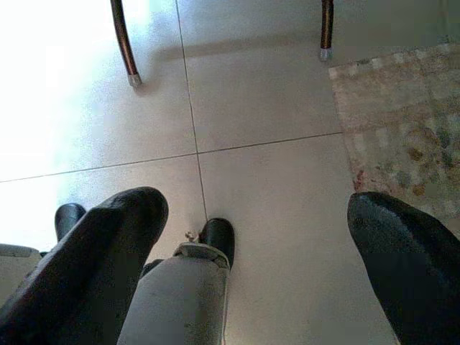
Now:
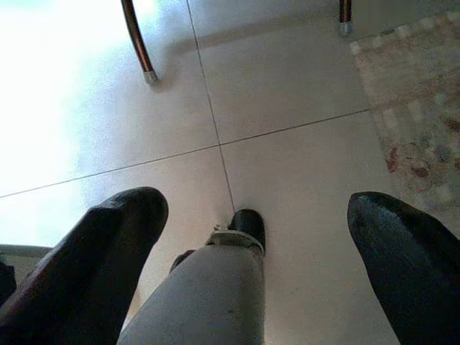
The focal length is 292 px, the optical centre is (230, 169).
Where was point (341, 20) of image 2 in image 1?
[322, 46]
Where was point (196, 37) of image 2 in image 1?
[183, 45]
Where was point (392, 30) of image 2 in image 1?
[367, 61]
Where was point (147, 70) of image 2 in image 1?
[132, 74]
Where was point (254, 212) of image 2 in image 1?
[225, 221]
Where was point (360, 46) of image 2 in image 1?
[337, 72]
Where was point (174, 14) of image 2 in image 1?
[163, 20]
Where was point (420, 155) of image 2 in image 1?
[383, 179]
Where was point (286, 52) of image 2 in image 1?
[268, 70]
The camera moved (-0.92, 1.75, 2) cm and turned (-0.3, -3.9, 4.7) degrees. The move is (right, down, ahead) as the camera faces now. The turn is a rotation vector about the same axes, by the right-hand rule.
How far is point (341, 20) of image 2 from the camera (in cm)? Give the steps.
Match in image 1: (322, 46)
Lens distortion: small
Without the rotation = (322, 46) rotated by (0.3, 3.9, -4.7) degrees = (334, 33)
Shift in y = 33 - 20 = 13 px
Pixels from centre = 33 - 169 = -136 px
Depth = (focal length · move down - pixels from centre · move ahead) / shift = (292 · 1.75 - (-136) · 2) / 13 = (511 - (-272)) / 13 = 783 / 13 = 60.2 cm
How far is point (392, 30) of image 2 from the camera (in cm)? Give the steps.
Match in image 1: (367, 61)
Lens distortion: small
Without the rotation = (367, 61) rotated by (0.3, 3.9, -4.7) degrees = (383, 43)
Shift in y = 43 - 30 = 13 px
Pixels from centre = 43 - 169 = -126 px
Depth = (focal length · move down - pixels from centre · move ahead) / shift = (292 · 1.75 - (-126) · 2) / 13 = (511 - (-252)) / 13 = 763 / 13 = 58.7 cm
